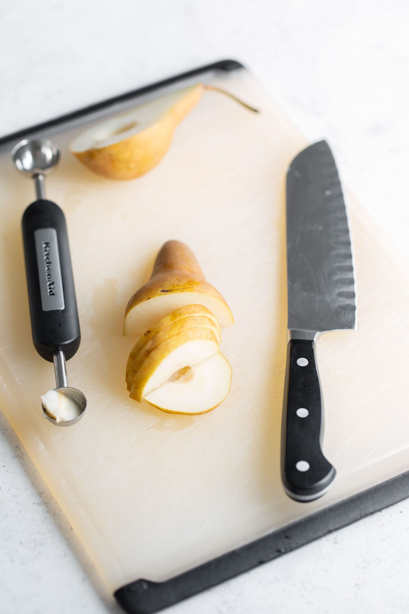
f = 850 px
Prompt: At what distance from the camera does the black knife handle at pixel (303,426) appear?
(A) 295 mm (B) 993 mm (C) 541 mm
Response: C

Prompt: Range to the santoku knife at pixel (313,312)?
(A) 607 mm (B) 423 mm
Response: A

Prompt: From the camera, how far is the sliced pear at pixel (134,136)?
(A) 655 mm (B) 396 mm (C) 1084 mm (D) 1793 mm
Response: A

